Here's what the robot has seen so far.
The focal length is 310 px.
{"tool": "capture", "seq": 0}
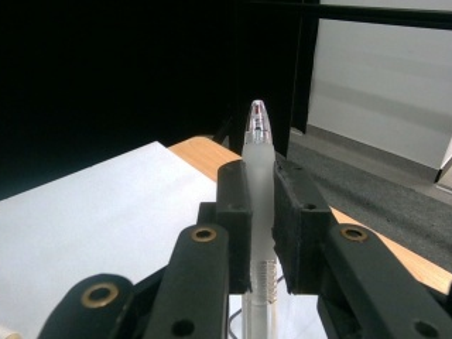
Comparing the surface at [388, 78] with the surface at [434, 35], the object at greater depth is the surface at [388, 78].
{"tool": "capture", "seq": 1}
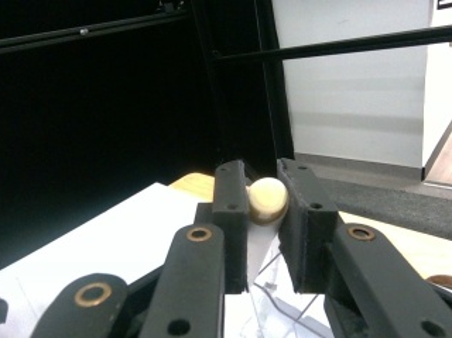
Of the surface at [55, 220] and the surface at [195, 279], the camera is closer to the surface at [195, 279].
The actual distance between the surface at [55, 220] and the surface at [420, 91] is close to 1.6 metres.
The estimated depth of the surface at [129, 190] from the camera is 1.3 metres.
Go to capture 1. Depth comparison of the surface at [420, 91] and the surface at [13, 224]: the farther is the surface at [420, 91].
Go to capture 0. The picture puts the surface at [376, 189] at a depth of 1.4 metres.
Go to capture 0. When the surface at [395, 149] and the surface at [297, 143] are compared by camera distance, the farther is the surface at [297, 143].
